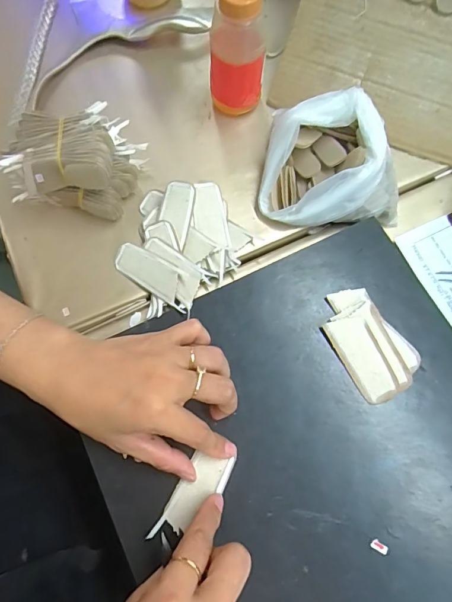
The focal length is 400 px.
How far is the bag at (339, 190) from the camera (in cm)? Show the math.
Edges: (257, 195), (398, 194)
Actual size ≈ 12.8 cm
Apparent size = √((398 − 257)² + (195 − 194)²) = 141 px
Depth = focal length × actual size / apparent size = 400 × 12.8 / 141 = 36.3 cm
